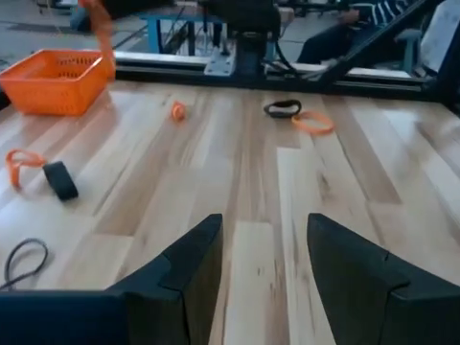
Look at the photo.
<question>Determine the displacement, expressed in the gripper frame, that brings the fingertips to the orange basket seen at (52, 84). (Unit: metres)</question>
<answer>Head 0.266 metres to the left, 0.028 metres up and 0.335 metres forward.</answer>
